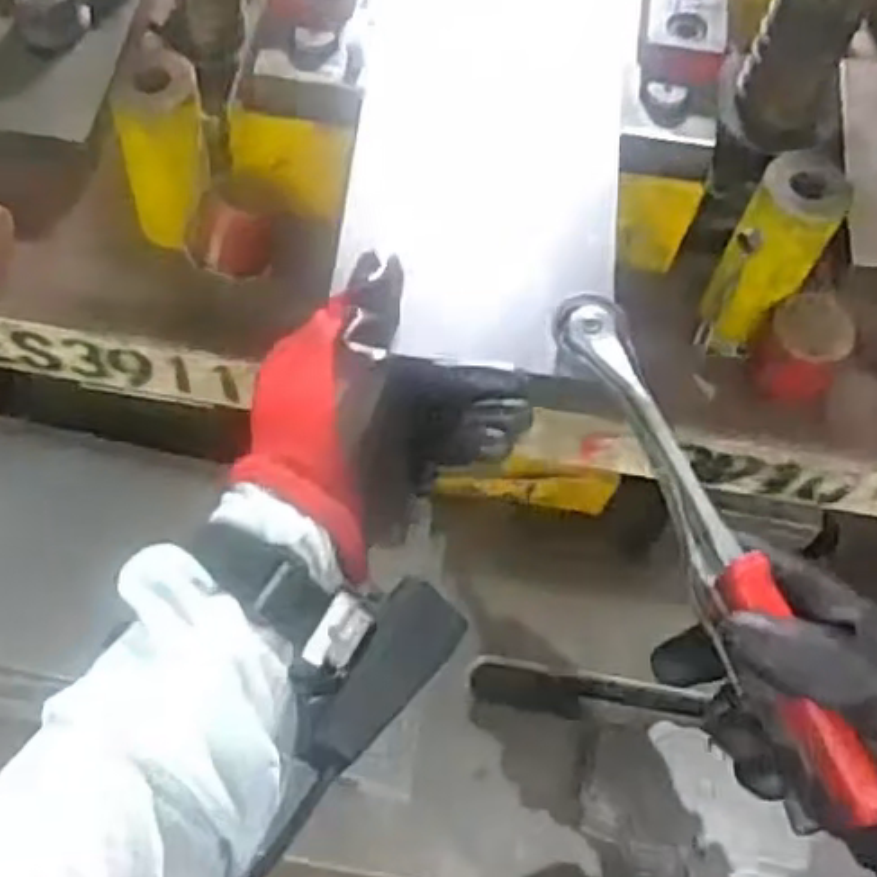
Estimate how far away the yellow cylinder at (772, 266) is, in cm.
51.6
